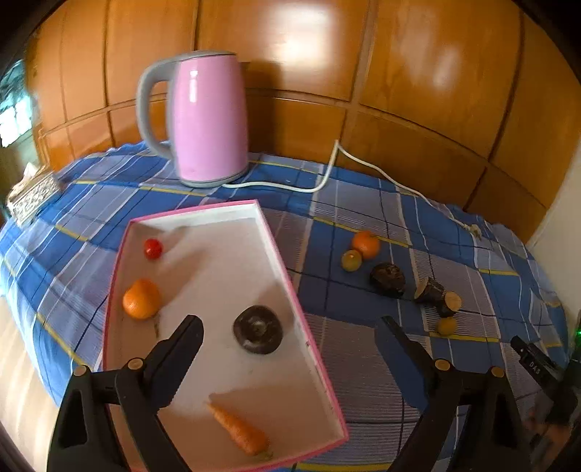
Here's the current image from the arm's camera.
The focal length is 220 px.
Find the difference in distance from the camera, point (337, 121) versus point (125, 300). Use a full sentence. The extra depth of point (337, 121) over point (125, 300) is 25.7 centimetres.
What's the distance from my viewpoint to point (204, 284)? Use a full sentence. The photo places point (204, 284) at a depth of 23.4 centimetres.
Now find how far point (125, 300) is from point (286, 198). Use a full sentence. distance from point (286, 198) to point (125, 300) is roughly 28.4 centimetres
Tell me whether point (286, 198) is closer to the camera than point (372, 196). yes
